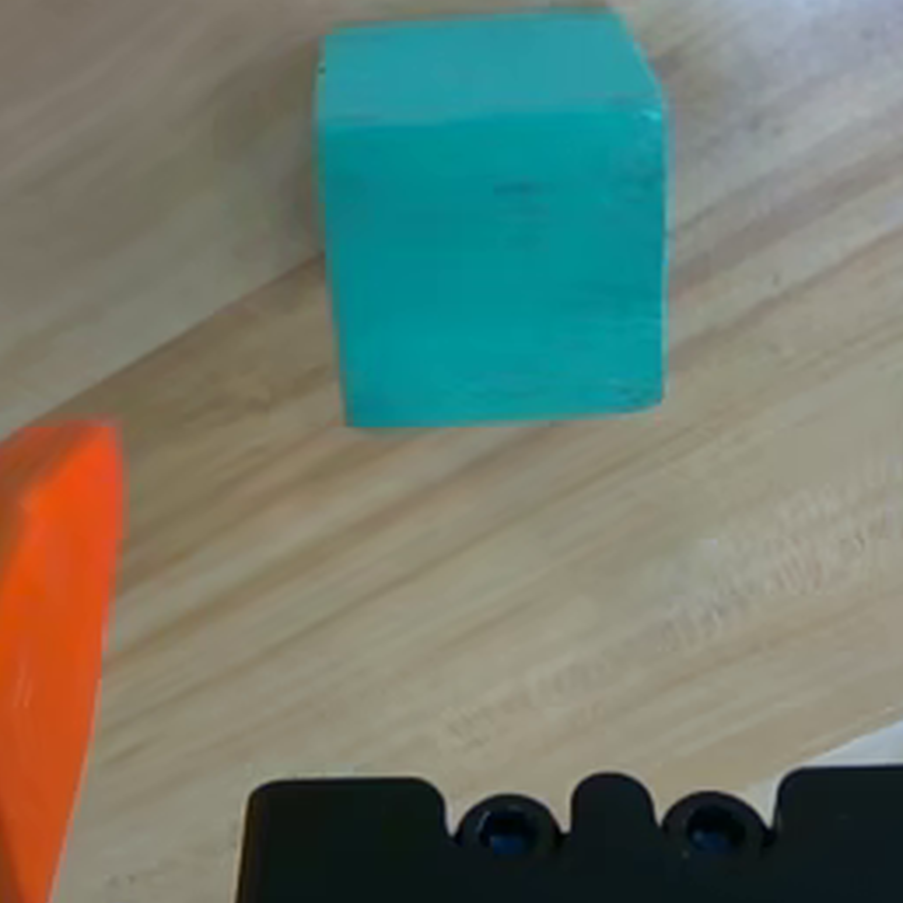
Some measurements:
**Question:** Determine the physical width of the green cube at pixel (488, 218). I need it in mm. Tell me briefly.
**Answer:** The green cube at pixel (488, 218) is approximately 40 millimeters in width.

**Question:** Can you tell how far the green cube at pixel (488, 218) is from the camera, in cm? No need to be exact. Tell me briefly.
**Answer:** The range from the camera to the green cube at pixel (488, 218) is 16 centimeters.

